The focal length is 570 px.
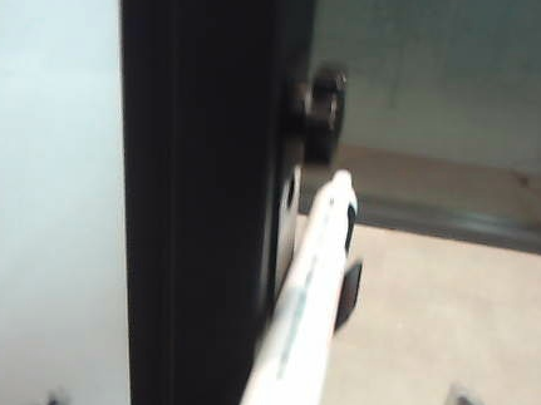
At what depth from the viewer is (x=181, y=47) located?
0.347 ft

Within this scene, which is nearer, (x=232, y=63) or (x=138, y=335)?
(x=232, y=63)

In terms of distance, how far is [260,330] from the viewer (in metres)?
0.133

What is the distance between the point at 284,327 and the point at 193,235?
0.091ft

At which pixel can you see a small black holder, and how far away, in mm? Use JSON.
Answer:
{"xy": [347, 291], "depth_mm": 149}

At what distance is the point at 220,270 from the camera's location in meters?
0.126

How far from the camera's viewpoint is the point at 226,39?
0.338ft

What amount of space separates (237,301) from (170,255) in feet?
0.059

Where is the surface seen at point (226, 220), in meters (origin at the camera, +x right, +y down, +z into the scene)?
(-0.009, 0.004, 0.120)

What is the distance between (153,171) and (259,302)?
1.46 inches

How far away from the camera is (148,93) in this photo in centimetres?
11.5

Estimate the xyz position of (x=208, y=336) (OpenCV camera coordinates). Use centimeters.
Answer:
(-1.4, 3.1, 13.4)

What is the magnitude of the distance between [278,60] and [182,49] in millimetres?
18

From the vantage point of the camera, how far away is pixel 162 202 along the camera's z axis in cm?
12.4

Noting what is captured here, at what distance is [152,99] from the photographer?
0.115 meters

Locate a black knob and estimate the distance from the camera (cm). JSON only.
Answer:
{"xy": [319, 113], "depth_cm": 11.4}

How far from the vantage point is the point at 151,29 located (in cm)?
10.9

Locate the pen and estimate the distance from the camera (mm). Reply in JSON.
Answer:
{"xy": [300, 340], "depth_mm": 119}

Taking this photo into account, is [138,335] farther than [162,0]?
Yes

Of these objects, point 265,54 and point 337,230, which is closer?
point 265,54
